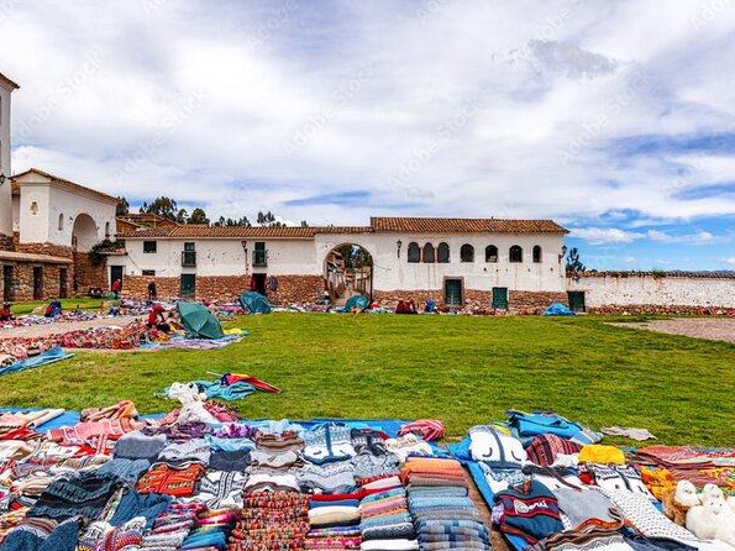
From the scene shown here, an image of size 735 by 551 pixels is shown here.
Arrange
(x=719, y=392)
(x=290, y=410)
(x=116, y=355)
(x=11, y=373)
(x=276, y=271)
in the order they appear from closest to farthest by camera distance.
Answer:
1. (x=290, y=410)
2. (x=719, y=392)
3. (x=11, y=373)
4. (x=116, y=355)
5. (x=276, y=271)

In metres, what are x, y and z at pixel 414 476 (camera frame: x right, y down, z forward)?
(0.36, 1.53, 3.84)

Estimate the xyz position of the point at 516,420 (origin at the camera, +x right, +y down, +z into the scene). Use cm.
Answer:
(167, 163, 563)

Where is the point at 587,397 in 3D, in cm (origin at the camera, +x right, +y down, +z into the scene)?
(324, 179, 737)

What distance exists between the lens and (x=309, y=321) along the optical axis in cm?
2031

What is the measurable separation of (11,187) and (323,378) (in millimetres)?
33750

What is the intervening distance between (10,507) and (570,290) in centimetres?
3117

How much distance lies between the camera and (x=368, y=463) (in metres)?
4.37

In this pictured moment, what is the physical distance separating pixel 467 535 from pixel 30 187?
3669 centimetres

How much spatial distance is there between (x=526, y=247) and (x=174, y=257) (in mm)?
21670

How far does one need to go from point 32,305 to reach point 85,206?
1347cm

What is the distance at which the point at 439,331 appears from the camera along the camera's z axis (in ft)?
55.9

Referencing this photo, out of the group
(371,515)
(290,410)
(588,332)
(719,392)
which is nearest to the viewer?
(371,515)

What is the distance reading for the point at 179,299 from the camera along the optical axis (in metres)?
31.1

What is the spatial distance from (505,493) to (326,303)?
26691 mm

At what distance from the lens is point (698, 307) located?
1229 inches

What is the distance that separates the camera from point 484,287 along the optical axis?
30.6 meters

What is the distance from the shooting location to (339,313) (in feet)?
85.0

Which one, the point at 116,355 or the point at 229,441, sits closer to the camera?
the point at 229,441

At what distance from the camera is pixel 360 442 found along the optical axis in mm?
4917

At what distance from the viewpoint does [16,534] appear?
3110mm

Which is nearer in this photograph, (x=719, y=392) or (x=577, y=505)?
(x=577, y=505)

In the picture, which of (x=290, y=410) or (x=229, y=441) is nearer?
(x=229, y=441)
